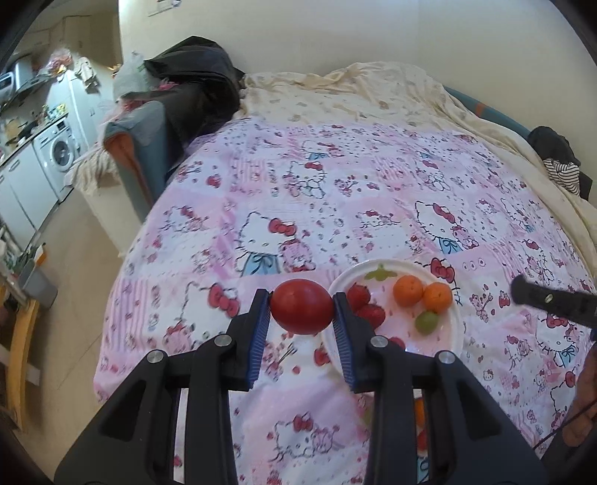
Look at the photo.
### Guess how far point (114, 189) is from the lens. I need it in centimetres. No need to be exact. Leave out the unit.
54

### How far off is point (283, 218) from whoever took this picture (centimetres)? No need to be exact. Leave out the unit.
38

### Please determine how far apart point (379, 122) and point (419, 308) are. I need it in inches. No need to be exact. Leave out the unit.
31

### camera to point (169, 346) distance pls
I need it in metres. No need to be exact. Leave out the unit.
0.22

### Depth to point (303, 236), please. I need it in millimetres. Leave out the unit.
353

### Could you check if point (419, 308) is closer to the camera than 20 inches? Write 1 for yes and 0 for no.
1

